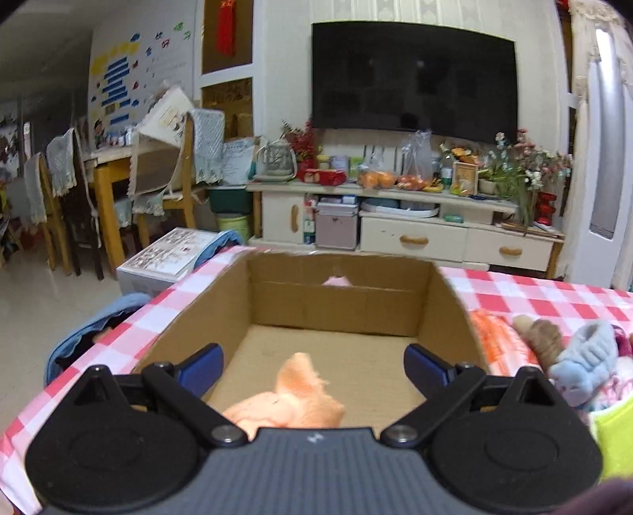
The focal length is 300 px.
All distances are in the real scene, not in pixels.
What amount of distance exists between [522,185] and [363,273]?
1.356 m

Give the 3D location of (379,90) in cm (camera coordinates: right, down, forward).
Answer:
(32.2, -93.7, 124.0)

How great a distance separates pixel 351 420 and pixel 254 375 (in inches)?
3.95

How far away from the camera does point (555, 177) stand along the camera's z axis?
3.522 feet

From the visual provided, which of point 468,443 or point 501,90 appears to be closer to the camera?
point 468,443

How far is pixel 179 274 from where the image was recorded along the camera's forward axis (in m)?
0.500

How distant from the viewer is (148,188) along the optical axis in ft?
4.366

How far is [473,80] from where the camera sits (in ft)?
3.538

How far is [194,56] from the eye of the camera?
1378 mm

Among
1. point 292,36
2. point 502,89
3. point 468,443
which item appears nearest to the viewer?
point 468,443

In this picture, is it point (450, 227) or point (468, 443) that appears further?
point (450, 227)

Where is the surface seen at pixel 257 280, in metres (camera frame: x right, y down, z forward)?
(-0.061, 0.003, 0.312)

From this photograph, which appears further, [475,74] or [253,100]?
[253,100]

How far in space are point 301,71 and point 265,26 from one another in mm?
403

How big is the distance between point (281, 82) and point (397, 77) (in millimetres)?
628

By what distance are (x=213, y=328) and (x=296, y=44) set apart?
1668 mm

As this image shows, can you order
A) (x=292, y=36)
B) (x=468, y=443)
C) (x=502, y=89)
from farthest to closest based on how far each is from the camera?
(x=292, y=36)
(x=502, y=89)
(x=468, y=443)

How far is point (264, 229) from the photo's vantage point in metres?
1.492

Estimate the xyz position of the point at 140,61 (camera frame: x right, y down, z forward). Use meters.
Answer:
(-1.295, -1.606, 1.456)

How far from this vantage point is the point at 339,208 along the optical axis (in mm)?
1313

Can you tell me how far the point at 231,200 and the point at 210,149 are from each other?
306 mm

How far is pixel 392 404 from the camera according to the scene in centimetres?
23.5

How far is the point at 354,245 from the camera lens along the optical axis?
1.366 metres
